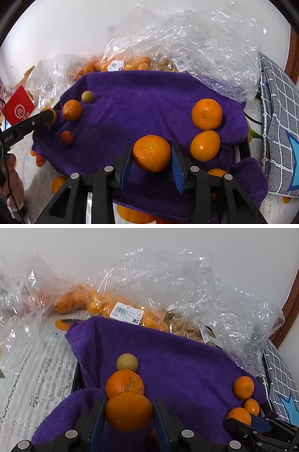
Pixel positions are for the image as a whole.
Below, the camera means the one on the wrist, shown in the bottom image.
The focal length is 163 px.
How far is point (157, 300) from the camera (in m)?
0.333
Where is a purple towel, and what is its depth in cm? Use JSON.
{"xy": [173, 363], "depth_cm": 26.4}
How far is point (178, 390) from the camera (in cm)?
21.9
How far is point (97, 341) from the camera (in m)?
0.221
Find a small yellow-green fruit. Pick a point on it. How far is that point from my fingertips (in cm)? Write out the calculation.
Where the fingertips would meet: pixel (128, 404), depth ≈ 13.1 cm
Small yellow-green fruit: pixel (127, 361), depth ≈ 19.9 cm
Forward = object depth - fingertip depth = 19.9 - 13.1 = 6.8 cm
Right of the fingertips ≈ -0.1 cm
Down from the fingertips ≈ -3.4 cm
Distance = sqrt(forward^2 + right^2 + down^2) = sqrt(6.8^2 + (-0.1)^2 + (-3.4)^2) = 7.6 cm
